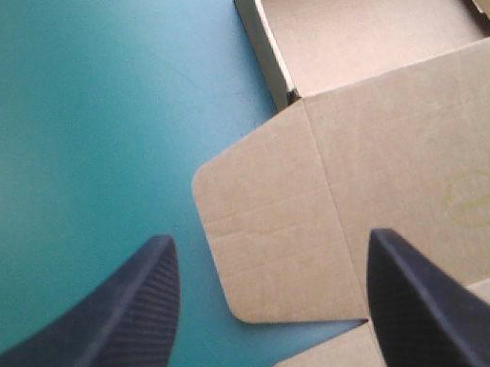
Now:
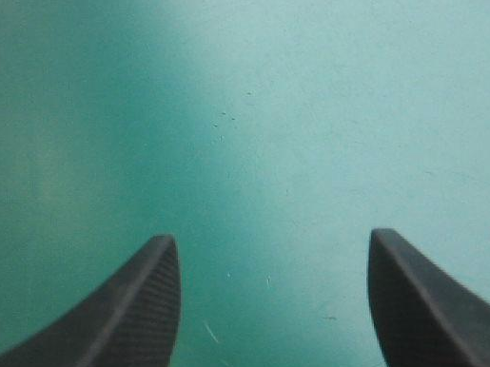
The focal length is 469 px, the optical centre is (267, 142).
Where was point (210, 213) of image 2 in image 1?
hidden
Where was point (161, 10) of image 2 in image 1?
[110, 109]
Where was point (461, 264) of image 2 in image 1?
out of view
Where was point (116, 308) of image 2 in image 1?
on the gripper
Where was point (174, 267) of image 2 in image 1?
on the gripper
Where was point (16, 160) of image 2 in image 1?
out of view
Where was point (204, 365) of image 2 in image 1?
out of view
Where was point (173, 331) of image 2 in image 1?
on the gripper
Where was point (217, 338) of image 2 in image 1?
out of view
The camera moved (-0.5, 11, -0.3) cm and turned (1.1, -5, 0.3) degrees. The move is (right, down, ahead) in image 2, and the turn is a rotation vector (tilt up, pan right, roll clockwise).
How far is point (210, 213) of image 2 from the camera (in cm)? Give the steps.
Same point in image 1: hidden, so can't triangulate
Estimated depth ≈ 37.8 cm
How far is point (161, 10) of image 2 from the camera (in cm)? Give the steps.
Same point in image 1: (110, 109)
Lens distortion: small
Corrected for the turn = (110, 109) rotated by (-1.1, 5, -0.3) degrees = (154, 119)
Disparity in y = 119 − 10 = 109 px
Pixels from centre = 119 − 142 = -23 px
Depth = (focal length × move down − pixels from centre × move ahead) ÷ disparity = (469 × 11 − (-23) × (-0.3)) ÷ 109 = (5159 − 6.9) ÷ 109 = 5152.1 ÷ 109 = 47.3 cm
